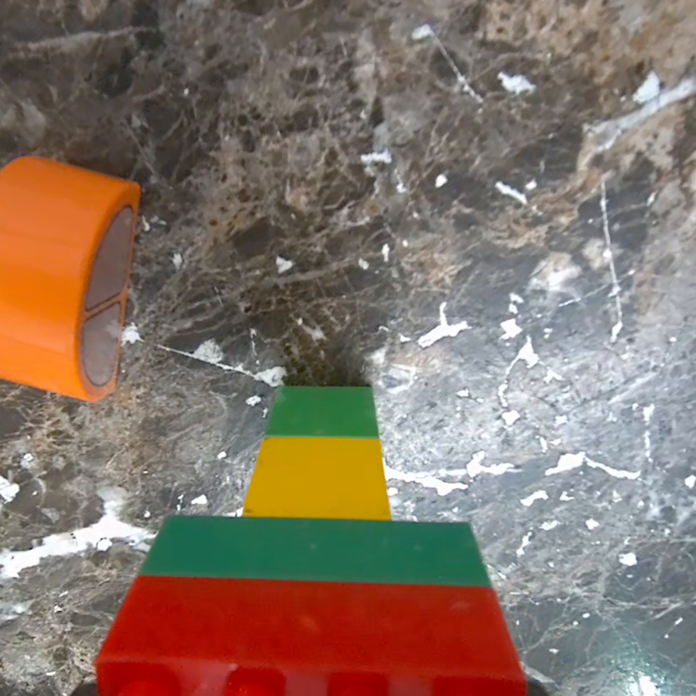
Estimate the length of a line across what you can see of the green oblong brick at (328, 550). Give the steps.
True size ~ 6.1 cm
Opposite edges: (152, 545), (479, 555)
Size in pixels = sqrt((479 - 152)**2 + (555 - 545)**2) = 327 px
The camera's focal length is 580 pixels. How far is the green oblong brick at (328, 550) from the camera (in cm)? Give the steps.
Depth = focal length * true size / size in pixels = 580 * 6.1 / 327 = 10.8 cm
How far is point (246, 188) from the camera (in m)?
0.172
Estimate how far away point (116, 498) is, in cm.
20.9
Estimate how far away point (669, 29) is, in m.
0.153
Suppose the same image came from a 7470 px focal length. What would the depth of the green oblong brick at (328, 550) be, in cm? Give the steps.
Depth = focal length * true size / size in pixels = 7470 * 6.1 / 327 = 139.3 cm
